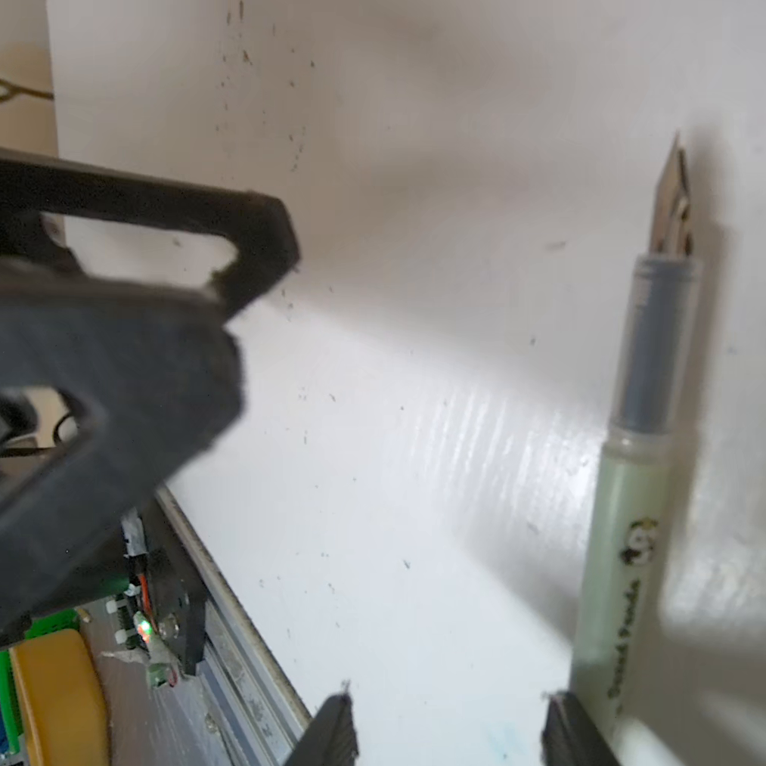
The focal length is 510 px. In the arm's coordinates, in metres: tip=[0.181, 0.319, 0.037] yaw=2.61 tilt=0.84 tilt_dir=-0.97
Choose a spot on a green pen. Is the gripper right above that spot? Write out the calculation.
Green pen: at (625, 503)
Spot straight below the gripper: (543, 653)
Gap right in the picture ≈ 0.023 m
Gap up in the picture ≈ 0.040 m
Picture right, in the arm's axes = (cos(yaw), sin(yaw)) = (cos(2.61), sin(2.61)) = (-0.862, 0.507)
Picture up, in the arm's axes = (-sin(yaw), cos(yaw)) = (-0.507, -0.862)
Move = gap right * picture right + gap up * picture up = 0.023 * (-0.862, 0.507) + 0.040 * (-0.507, -0.862) = (-0.040, -0.023) m
New position = tip + move = (0.181, 0.319) + (-0.040, -0.023) = (0.141, 0.296) m
Length of the move = sqrt((-0.040)^2 + (-0.023)^2) = 0.046 m
Lined up (within 0.02 m)? 0.046 >= 0.02, so no
